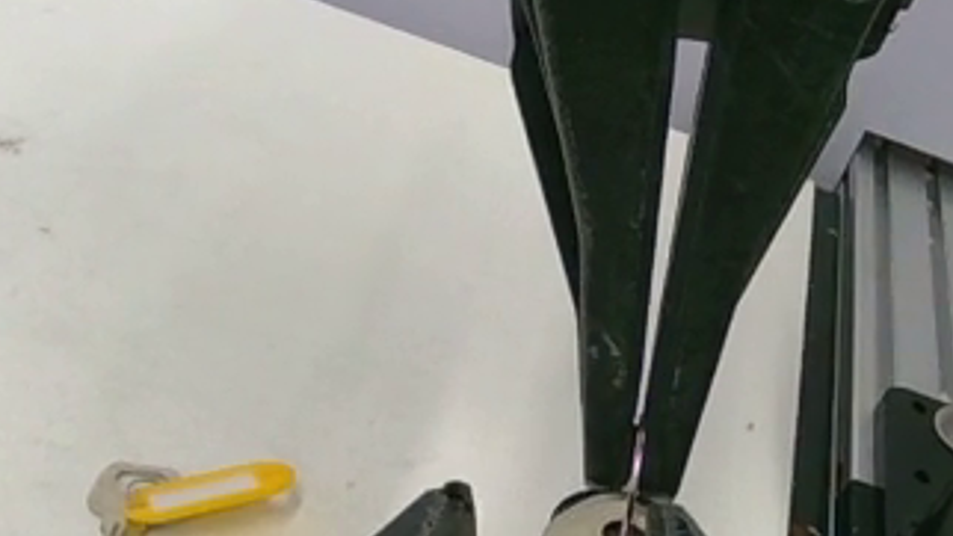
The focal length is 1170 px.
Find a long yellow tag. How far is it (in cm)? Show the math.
Location: (214, 493)
Opposite edges: (127, 510), (295, 475)
Size in pixels = sqrt((295 - 127)^2 + (510 - 475)^2) = 172 px
True size: about 4.7 cm
Distance from the camera = focal length * true size / size in pixels = 1170 * 4.7 / 172 = 32.0 cm
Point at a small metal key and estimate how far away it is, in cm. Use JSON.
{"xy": [108, 501], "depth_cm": 33.6}
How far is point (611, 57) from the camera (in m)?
0.14
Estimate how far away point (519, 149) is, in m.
0.53
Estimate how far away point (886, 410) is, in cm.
46.1
